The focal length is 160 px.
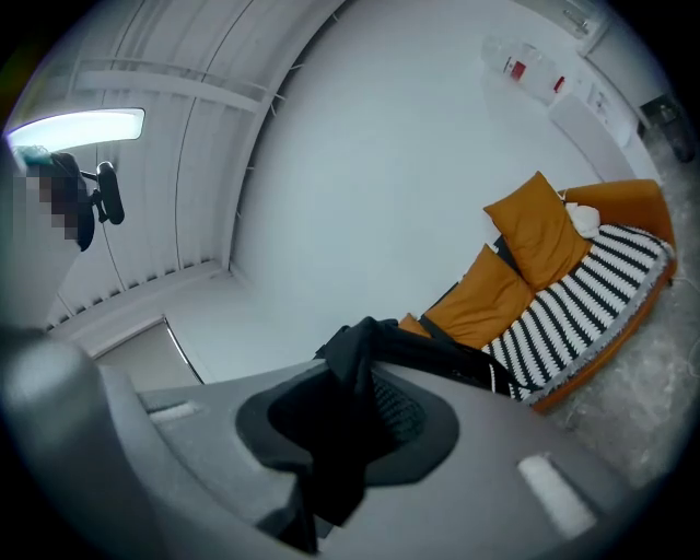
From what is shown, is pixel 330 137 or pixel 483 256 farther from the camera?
pixel 330 137

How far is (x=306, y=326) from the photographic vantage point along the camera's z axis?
69.73 inches

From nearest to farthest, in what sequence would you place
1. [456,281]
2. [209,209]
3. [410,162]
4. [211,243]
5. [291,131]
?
[410,162] → [456,281] → [291,131] → [209,209] → [211,243]

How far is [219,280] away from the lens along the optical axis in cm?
187.6

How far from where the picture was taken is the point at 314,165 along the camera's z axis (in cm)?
114.0

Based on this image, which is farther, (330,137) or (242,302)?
(242,302)

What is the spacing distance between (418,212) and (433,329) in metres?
0.77

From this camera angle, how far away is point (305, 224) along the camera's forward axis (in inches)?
53.28

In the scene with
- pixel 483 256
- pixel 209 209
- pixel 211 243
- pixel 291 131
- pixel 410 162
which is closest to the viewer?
pixel 483 256

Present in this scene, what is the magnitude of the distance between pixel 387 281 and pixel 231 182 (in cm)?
180.5

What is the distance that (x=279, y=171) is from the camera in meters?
1.29

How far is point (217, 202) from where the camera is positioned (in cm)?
145.3

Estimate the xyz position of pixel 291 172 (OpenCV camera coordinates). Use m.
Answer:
(-0.513, -0.926, 1.243)

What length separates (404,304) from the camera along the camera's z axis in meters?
1.21

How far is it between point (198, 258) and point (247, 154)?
142.4cm

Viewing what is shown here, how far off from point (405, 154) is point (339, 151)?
0.47m

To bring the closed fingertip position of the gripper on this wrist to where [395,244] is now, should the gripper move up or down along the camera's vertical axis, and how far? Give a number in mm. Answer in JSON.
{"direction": "up", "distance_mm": 288}

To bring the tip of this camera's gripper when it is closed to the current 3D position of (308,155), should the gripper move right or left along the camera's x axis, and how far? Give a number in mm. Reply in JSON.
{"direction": "left", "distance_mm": 328}

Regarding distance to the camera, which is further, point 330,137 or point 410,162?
point 330,137

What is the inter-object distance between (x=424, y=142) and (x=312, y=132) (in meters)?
0.87

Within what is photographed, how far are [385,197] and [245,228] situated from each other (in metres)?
1.63

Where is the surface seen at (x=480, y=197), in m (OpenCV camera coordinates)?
(0.767, -0.481, 0.766)

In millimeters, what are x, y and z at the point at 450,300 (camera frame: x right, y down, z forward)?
(582, 126, 877)

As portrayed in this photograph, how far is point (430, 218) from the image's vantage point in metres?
0.94

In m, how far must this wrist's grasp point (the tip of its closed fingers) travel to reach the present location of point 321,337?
1.76

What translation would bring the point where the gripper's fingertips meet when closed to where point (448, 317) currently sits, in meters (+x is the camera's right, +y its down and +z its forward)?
(0.582, 0.175, 0.763)

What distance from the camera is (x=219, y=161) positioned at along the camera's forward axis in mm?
1160
